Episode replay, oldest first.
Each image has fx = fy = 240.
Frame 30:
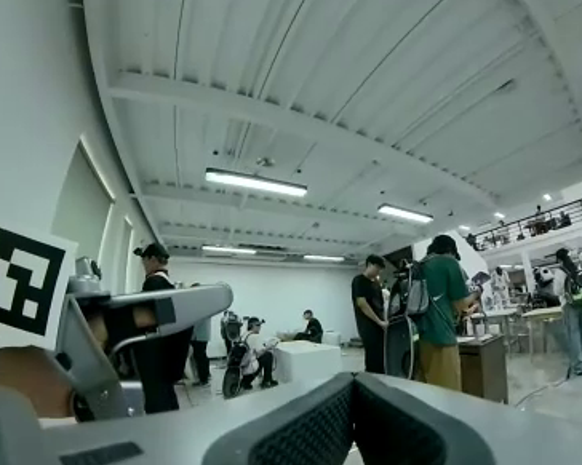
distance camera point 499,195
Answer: 3.34 metres.
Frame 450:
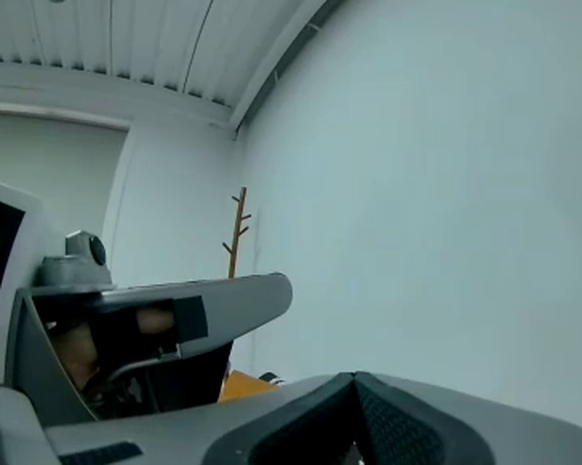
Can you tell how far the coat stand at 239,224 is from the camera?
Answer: 1.60 metres.
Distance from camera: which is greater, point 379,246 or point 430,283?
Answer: Point 379,246.
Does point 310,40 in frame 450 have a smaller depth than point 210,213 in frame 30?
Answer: Yes.
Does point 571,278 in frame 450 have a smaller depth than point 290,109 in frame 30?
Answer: Yes.
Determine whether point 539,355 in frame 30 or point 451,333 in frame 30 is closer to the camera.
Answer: Point 451,333 in frame 30.
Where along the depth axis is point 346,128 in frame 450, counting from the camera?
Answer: 0.97 metres.
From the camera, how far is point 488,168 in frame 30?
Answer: 2.69 metres.
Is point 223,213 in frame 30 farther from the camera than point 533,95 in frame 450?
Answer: Yes.
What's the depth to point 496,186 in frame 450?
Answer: 0.39 metres.
